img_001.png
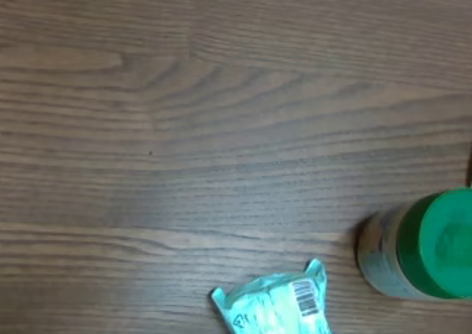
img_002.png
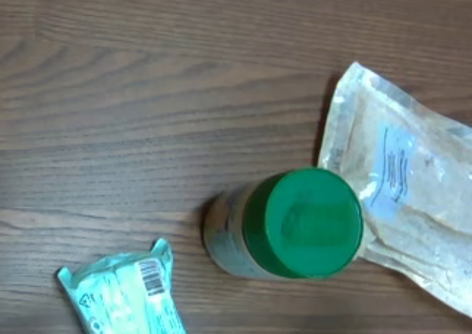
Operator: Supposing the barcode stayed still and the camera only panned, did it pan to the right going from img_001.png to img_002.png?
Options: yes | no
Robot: yes
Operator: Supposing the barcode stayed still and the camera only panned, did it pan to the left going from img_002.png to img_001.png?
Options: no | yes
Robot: yes
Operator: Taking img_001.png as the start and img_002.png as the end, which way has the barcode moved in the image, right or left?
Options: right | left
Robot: left
